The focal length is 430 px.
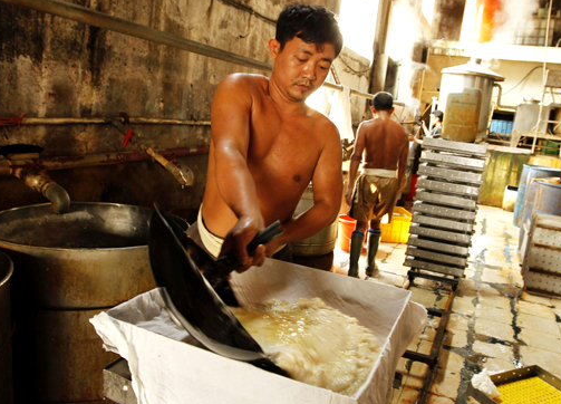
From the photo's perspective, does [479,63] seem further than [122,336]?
Yes

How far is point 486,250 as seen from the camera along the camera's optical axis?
783 centimetres

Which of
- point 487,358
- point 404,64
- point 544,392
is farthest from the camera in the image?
point 404,64

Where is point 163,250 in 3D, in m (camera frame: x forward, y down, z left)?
(1.13, 0.13, 0.30)

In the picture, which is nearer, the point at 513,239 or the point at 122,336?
the point at 122,336

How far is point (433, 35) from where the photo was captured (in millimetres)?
18420

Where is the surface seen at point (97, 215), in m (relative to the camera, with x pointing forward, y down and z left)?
(3.00, 0.10, 1.25)

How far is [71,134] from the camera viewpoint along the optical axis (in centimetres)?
320

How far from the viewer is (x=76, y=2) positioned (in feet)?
9.89

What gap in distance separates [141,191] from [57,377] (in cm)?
193

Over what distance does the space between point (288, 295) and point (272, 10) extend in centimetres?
468

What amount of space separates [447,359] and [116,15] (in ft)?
13.5

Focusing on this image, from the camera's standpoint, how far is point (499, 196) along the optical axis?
40.2ft

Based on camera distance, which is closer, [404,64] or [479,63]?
[479,63]

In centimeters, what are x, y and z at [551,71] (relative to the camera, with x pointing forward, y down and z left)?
(1292, -408, -850)

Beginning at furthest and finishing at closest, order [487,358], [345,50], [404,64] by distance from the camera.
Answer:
1. [404,64]
2. [345,50]
3. [487,358]

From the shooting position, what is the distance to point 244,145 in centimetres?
200

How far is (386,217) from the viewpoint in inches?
290

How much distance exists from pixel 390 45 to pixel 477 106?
8279mm

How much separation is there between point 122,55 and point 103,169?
3.03 ft

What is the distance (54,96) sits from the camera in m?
3.03

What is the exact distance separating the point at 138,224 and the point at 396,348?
7.01ft

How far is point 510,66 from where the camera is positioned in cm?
1601
